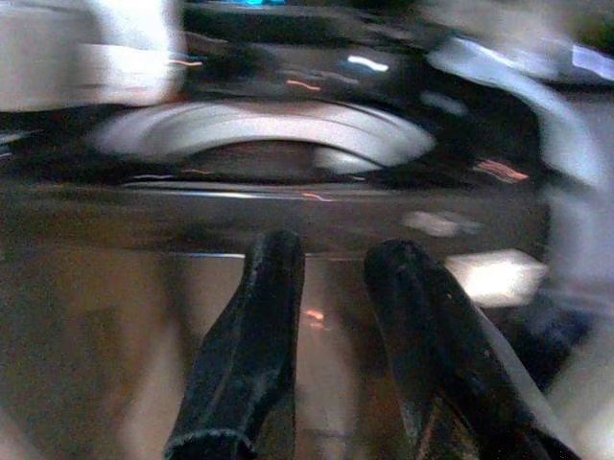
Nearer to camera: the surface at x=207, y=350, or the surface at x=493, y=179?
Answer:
The surface at x=207, y=350
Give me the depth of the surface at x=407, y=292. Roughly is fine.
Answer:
0.08 meters
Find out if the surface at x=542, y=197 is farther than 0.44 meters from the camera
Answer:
No
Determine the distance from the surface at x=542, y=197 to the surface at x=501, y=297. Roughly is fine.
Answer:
0.08 meters
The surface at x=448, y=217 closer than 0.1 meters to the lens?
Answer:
No
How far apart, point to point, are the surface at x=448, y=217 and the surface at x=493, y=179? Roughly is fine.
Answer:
0.06 meters
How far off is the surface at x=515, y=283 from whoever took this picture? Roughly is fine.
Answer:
0.29 meters
